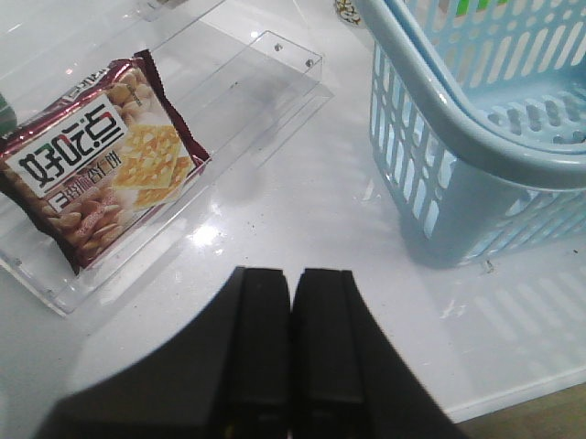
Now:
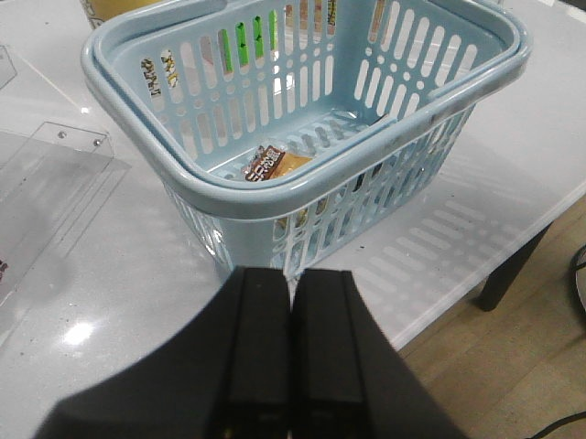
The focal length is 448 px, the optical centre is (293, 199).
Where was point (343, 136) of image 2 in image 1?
[579, 118]
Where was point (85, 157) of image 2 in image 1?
[293, 75]
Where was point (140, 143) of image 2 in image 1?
[404, 68]
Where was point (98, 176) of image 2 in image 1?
[301, 98]
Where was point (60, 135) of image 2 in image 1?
[276, 48]
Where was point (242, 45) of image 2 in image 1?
out of view
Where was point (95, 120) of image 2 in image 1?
[308, 40]
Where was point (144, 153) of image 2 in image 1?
[404, 80]
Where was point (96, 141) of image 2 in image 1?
[309, 61]
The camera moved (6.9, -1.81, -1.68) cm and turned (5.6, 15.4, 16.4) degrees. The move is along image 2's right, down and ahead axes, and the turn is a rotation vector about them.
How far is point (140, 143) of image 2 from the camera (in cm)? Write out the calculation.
Same point in image 1: (404, 68)
Lens distortion: small
Corrected for the turn = (404, 68) rotated by (-5.6, -15.4, -16.4) degrees = (248, 108)
Shift in x = 248 − 140 = 108 px
Pixels from centre = 248 − 293 = -45 px
Depth = (focal length × move right − pixels from centre × move ahead) ÷ shift = (448 × 6.9 − (-45) × (-1.68)) ÷ 108 = (3091.2 − 75.6) ÷ 108 = 3015.6 ÷ 108 = 27.9 cm
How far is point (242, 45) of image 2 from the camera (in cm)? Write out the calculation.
Same point in image 1: out of view, so can't triangulate
Depth ≈ 44.0 cm
